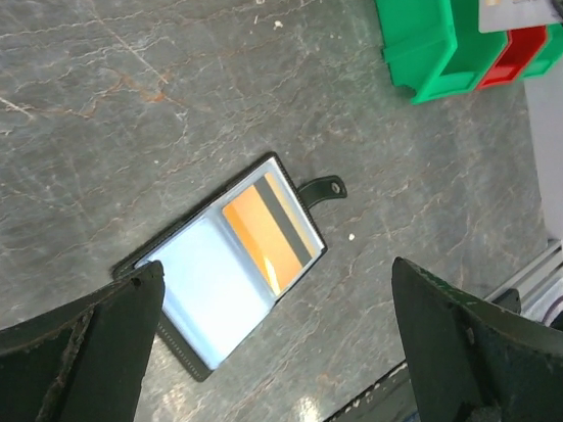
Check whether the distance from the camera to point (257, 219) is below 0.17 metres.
No.
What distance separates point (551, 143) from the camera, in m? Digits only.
0.66
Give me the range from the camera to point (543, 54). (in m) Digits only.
0.61
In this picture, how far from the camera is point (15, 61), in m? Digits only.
0.23
